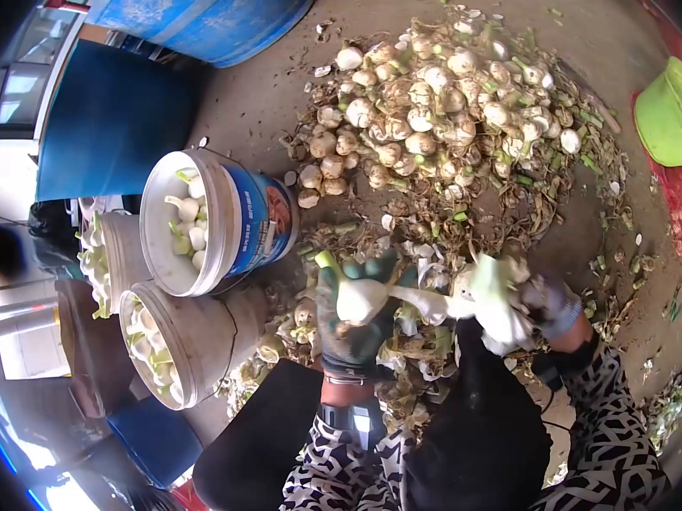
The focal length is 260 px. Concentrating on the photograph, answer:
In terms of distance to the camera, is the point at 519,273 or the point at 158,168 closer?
the point at 519,273

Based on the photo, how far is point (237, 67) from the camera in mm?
690

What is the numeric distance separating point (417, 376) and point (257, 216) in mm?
500

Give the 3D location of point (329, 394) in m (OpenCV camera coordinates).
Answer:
(-0.016, 0.182, 0.310)

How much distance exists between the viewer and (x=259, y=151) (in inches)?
26.89

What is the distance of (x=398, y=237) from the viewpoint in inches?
22.42

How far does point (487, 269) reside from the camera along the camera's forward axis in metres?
0.21

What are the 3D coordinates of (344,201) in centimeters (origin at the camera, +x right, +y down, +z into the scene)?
(0.7, -12.6, 61.0)

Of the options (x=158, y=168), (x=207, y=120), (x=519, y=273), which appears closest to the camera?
(x=519, y=273)

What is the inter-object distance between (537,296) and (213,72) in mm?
1132

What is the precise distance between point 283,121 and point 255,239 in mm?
363

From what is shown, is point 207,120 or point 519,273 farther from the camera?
point 207,120

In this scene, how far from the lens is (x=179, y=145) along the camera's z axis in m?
0.83

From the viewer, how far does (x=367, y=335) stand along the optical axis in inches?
11.91

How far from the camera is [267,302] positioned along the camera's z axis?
70.5cm

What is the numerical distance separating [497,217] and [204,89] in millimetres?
1053

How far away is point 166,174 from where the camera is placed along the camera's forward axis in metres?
0.46

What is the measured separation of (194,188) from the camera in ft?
1.72

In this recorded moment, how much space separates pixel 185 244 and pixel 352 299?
471 mm

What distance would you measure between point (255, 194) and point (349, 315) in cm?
33.3

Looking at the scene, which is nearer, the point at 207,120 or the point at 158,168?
the point at 158,168

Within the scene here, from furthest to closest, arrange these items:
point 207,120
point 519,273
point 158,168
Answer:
point 207,120 → point 158,168 → point 519,273

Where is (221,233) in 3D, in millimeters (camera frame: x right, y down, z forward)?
(-193, -34, 394)
